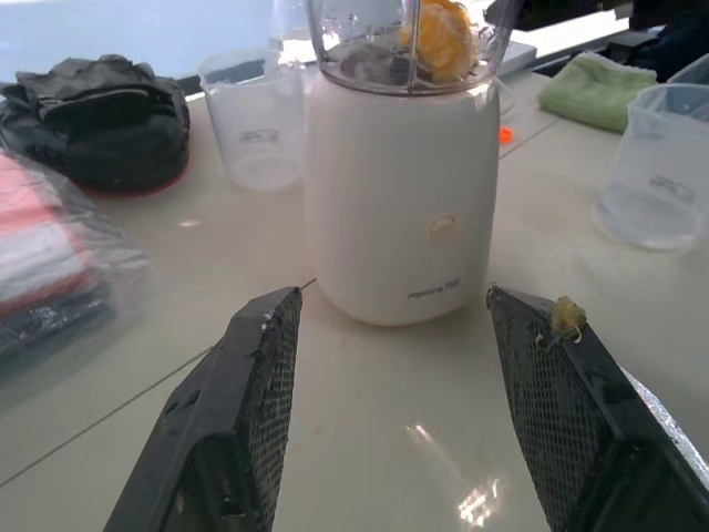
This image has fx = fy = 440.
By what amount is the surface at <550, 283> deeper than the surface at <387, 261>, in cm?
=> 7.2
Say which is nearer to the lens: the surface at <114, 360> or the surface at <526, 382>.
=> surface at <526, 382>
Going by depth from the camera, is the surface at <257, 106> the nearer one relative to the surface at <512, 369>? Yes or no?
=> no
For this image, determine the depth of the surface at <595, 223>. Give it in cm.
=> 40.5
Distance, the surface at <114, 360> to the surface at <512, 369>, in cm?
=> 28.1
